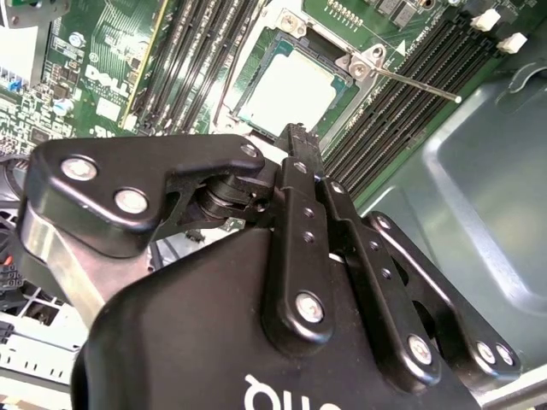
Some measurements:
Depth reading at point (385,135)?
=> Somewhere near 220 mm.
Which has the larger distance to the camera, point (202,226) or point (51,94)?
=> Looks like point (51,94).
Please determine whether point (193,155) is closer to the camera than point (508,75).
=> yes
Judging by depth only, is point (366,161) nearer to the viewer than point (389,350)?
=> no
